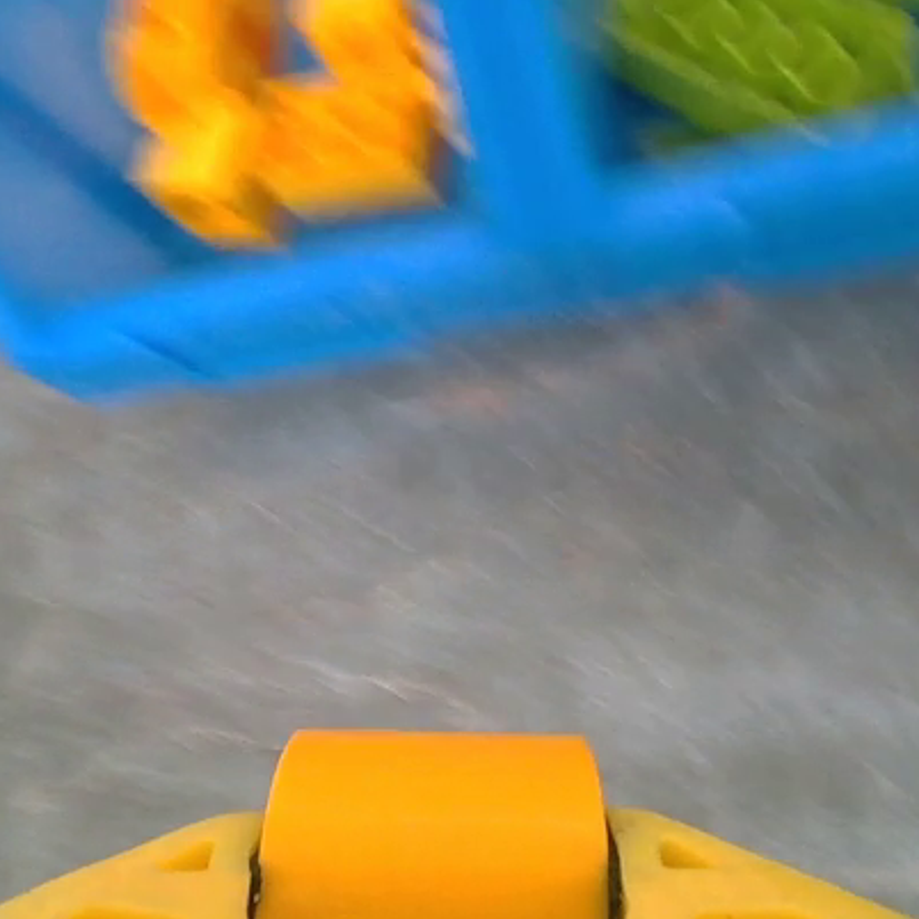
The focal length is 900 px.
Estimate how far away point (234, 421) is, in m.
0.283
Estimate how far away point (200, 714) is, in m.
0.264
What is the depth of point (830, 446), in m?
0.219
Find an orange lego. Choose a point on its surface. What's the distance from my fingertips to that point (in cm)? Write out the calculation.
Where the fingertips would meet: at (447, 859), depth ≈ 9.3 cm
Orange lego: at (430, 913), depth ≈ 7.7 cm
Ahead = object depth - fingertip depth = 7.7 - 9.3 = -1.6 cm
Right of the fingertips ≈ -0.1 cm
Down from the fingertips ≈ -0.1 cm
Distance = sqrt(ahead^2 + right^2 + down^2) = sqrt((-1.6)^2 + (-0.1)^2 + (-0.1)^2) = 1.6 cm
